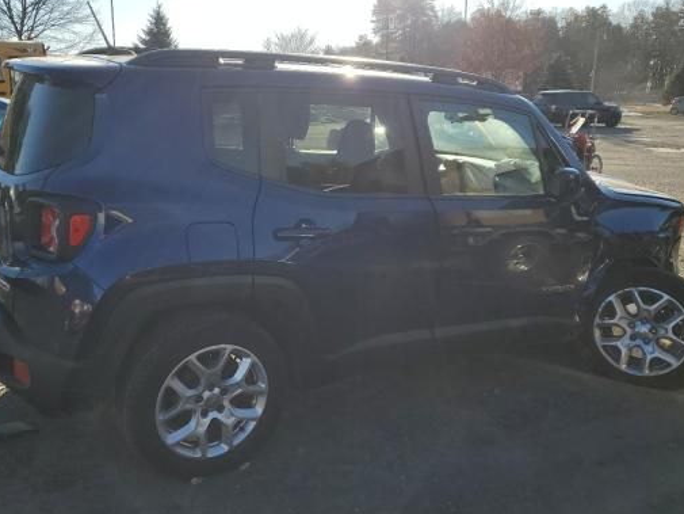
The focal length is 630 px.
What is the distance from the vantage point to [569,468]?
10.0 feet

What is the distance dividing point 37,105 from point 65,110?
229 mm

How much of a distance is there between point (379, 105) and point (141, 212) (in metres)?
1.30

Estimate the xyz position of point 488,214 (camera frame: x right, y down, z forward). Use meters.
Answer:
(0.76, -0.22, 3.33)

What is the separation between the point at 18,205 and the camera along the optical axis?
99.1 inches

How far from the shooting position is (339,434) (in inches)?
129

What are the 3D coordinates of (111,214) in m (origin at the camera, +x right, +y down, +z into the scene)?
(-0.90, -0.16, 2.41)

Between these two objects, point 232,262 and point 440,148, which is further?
point 440,148

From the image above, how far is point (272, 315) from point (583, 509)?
61.8 inches

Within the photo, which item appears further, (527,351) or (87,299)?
(527,351)

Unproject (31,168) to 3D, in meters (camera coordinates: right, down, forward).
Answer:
(-1.28, -0.36, 2.53)

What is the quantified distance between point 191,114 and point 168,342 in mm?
957

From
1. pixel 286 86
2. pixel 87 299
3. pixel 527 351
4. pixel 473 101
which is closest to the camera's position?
pixel 87 299

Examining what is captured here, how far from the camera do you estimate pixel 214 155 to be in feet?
8.70

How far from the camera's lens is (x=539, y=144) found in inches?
143

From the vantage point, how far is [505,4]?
39.0 m

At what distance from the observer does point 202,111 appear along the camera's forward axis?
265 centimetres

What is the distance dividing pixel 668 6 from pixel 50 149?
82517 millimetres

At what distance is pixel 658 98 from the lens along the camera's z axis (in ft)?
234

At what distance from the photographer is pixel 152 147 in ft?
8.28

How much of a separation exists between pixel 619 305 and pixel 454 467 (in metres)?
1.58

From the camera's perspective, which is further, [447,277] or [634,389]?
[634,389]

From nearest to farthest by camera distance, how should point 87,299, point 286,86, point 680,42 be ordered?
point 87,299, point 286,86, point 680,42
